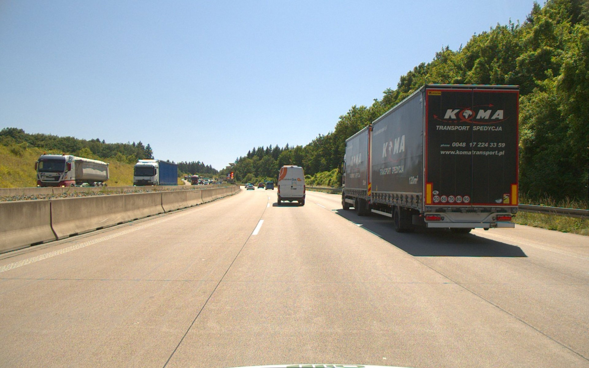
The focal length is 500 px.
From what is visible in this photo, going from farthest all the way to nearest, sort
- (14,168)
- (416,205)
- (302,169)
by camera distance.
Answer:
(14,168)
(302,169)
(416,205)

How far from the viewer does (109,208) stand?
17.1 m

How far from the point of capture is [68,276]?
8.06m

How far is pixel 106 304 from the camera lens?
20.8ft

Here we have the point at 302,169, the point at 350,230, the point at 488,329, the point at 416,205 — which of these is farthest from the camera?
the point at 302,169

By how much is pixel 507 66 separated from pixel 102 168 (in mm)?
39582

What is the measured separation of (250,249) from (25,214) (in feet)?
17.3

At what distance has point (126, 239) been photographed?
13602mm

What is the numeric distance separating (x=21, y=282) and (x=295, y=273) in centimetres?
435

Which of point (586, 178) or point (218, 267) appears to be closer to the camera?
point (218, 267)

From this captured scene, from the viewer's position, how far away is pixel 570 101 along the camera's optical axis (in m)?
24.2

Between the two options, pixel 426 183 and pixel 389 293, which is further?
pixel 426 183

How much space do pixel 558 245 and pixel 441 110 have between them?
16.0 feet

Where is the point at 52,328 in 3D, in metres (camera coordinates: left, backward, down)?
(2.65, -5.34, 1.52)

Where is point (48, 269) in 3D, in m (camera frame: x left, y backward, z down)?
(4.45, -8.80, 1.50)

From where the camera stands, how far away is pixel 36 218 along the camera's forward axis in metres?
12.1

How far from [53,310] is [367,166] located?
1635 centimetres

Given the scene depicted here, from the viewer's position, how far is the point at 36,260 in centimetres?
977

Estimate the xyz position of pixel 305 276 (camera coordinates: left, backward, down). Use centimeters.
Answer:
(-11, -838, 154)

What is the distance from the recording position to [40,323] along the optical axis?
17.9ft

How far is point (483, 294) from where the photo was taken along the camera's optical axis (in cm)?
718

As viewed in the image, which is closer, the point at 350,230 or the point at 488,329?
the point at 488,329

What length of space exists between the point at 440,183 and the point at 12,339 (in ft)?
31.6
